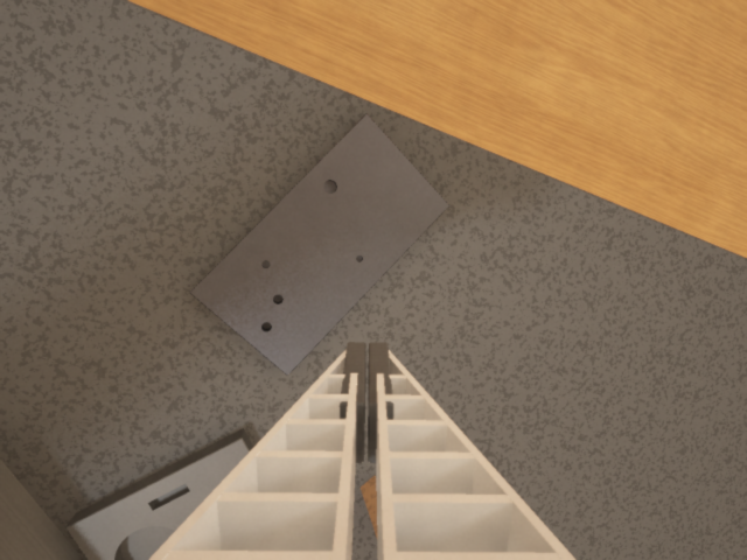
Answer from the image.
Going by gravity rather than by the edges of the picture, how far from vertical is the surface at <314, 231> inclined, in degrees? Roughly 90 degrees.
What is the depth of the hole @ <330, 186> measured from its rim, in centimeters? Roughly 0.5 centimetres.
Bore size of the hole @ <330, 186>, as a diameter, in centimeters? Roughly 0.8 centimetres.
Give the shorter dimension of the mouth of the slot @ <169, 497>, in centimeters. Roughly 0.6 centimetres.
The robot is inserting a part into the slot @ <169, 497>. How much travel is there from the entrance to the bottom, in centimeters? Roughly 0.6 centimetres.
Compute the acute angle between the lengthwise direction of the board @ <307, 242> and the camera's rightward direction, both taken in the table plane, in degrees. Roughly 45 degrees.
